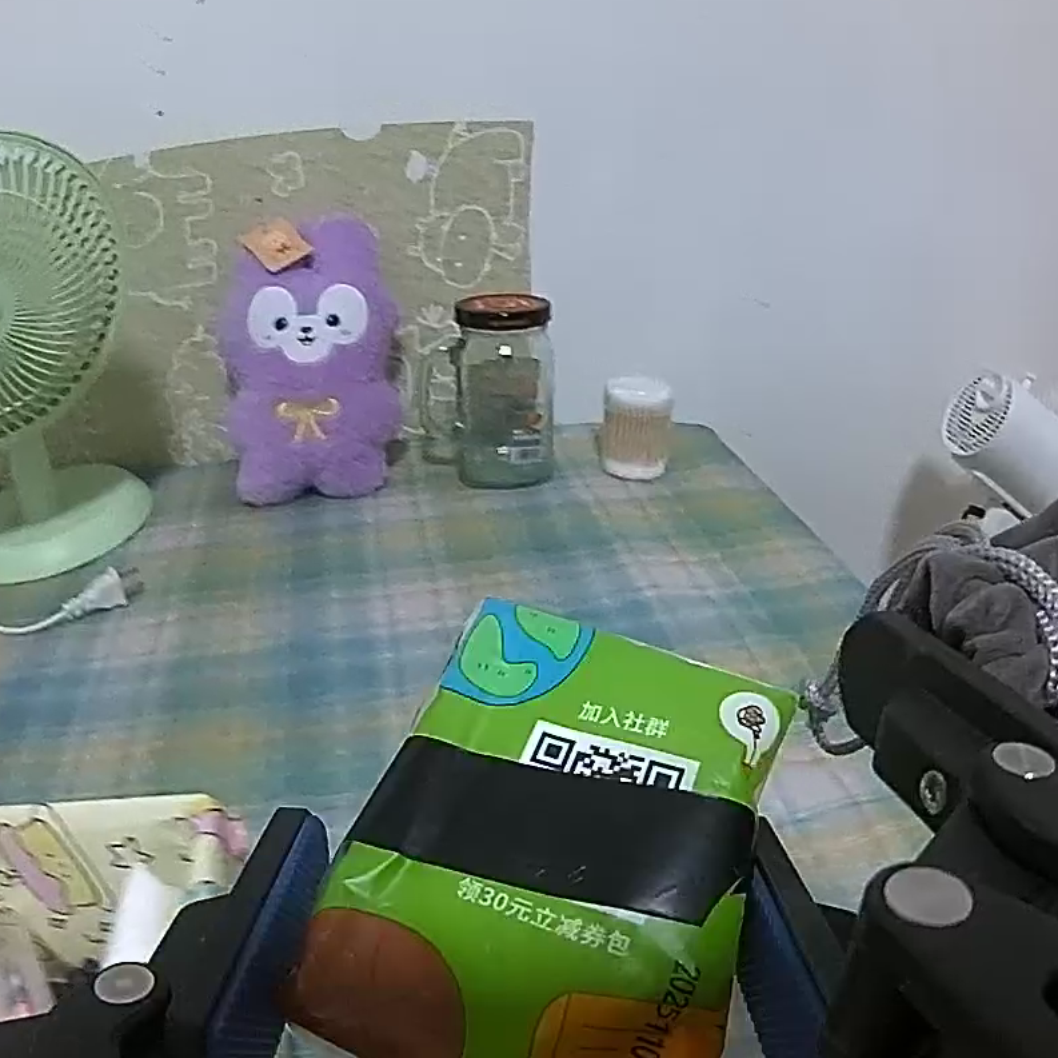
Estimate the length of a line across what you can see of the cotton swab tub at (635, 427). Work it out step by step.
True span: about 8.4 cm
Edges: (628, 479), (643, 376)
Span in pixels = sqrt((643 - 628)^2 + (479 - 376)^2) = 104 px
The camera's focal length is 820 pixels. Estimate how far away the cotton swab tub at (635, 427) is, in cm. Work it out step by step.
Distance = focal length * true span / span in pixels = 820 * 8.4 / 104 = 66.2 cm
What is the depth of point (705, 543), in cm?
56.3
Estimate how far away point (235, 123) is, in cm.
54.2
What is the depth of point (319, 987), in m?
0.091
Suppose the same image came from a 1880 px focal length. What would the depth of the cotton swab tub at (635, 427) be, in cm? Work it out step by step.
Distance = focal length * true span / span in pixels = 1880 * 8.4 / 104 = 151.8 cm
